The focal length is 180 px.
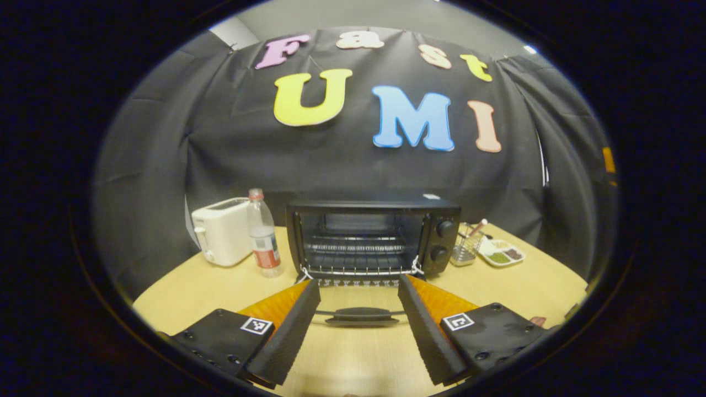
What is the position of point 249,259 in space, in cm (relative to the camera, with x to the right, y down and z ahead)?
(-31.8, 20.2, 44.3)

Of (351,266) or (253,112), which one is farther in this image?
(253,112)

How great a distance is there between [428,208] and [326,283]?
0.970 ft

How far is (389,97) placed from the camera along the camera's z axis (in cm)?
62.0

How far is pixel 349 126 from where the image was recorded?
64.3 centimetres

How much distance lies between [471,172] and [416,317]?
827 mm

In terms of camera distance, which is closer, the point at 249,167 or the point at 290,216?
the point at 290,216

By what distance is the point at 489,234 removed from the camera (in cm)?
58.6

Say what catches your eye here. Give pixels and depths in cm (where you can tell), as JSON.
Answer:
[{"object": "electric oven", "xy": [372, 234]}, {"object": "wire basket", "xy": [468, 245]}, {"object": "white toaster", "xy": [223, 231], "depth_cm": 35.7}, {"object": "wooden table", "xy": [193, 286]}, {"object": "wire rack", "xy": [358, 257]}, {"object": "plastic bottle", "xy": [262, 234], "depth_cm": 35.1}]

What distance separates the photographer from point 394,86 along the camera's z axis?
61.0 cm

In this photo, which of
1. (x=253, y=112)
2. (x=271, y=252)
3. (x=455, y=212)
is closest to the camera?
(x=455, y=212)

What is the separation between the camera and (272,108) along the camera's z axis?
0.604m

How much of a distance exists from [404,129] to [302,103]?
0.447m

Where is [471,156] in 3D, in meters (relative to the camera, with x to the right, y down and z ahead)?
(0.551, -0.242, 0.668)

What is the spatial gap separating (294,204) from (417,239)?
28.1 centimetres

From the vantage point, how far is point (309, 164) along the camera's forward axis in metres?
0.669

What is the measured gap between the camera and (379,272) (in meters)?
0.375

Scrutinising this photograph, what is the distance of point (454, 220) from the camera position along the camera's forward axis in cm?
33.0
